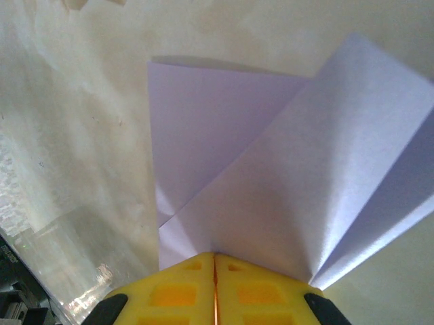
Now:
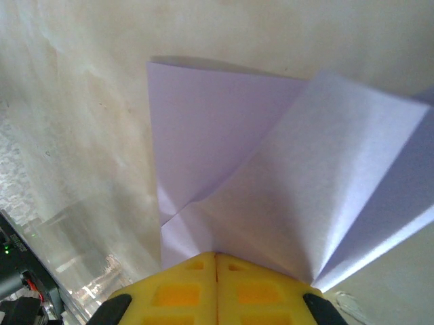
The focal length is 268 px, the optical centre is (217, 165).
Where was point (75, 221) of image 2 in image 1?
[67, 230]
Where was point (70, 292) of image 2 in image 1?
[61, 303]
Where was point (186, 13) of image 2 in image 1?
[172, 38]
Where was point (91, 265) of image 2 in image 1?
[83, 275]
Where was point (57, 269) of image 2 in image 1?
[49, 280]
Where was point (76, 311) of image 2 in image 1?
[67, 322]
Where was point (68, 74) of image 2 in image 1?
[62, 89]
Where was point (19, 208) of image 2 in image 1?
[10, 219]
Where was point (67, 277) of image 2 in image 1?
[58, 287]
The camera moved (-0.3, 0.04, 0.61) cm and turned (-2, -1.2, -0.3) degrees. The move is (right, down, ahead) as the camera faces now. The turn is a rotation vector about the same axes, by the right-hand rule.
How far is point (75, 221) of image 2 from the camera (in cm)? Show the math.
Same point in image 1: (67, 230)
Lens distortion: small
With the camera's turn undone = (67, 230) rotated by (2, 1.2, 0.3) degrees = (75, 219)
Parallax in y = 219 - 221 = -2 px, too small to triangulate
Estimated depth ≈ 18.1 cm
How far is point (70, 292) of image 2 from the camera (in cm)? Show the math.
Same point in image 1: (61, 303)
Lens distortion: small
With the camera's turn undone = (61, 303) rotated by (2, 1.2, 0.3) degrees = (70, 289)
Parallax in y = 289 - 292 = -3 px, too small to triangulate
Estimated depth ≈ 27.4 cm
